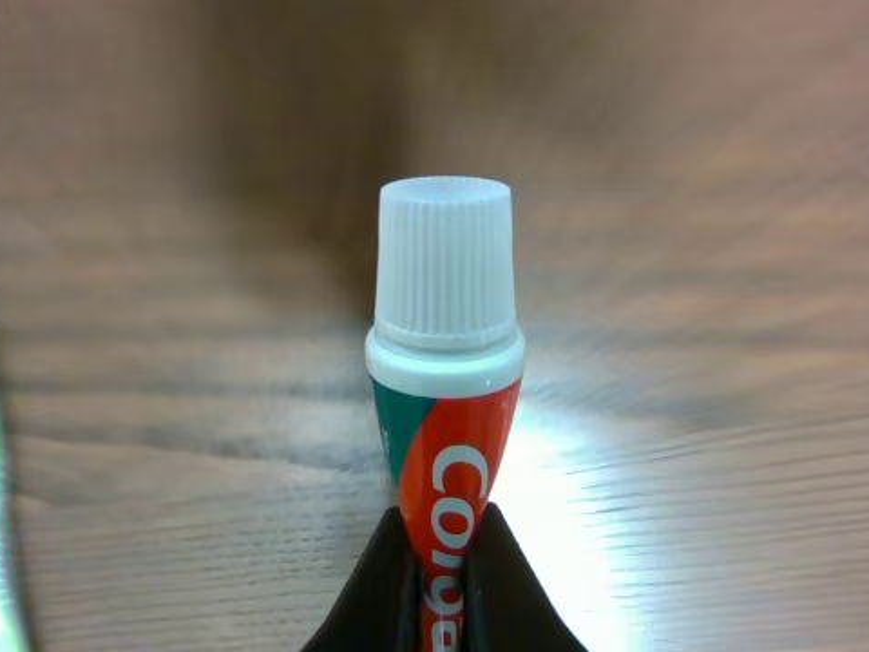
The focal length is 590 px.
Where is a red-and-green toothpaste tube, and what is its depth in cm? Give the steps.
Pixel: (444, 343)
Opposite edges: (379, 414), (513, 414)
Size in pixels = 513 - 379 = 134 px
Actual size ~ 1.7 cm
Depth = focal length * actual size / size in pixels = 590 * 1.7 / 134 = 7.5 cm
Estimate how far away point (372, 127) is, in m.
0.127
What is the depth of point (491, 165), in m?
0.130
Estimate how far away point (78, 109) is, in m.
0.124
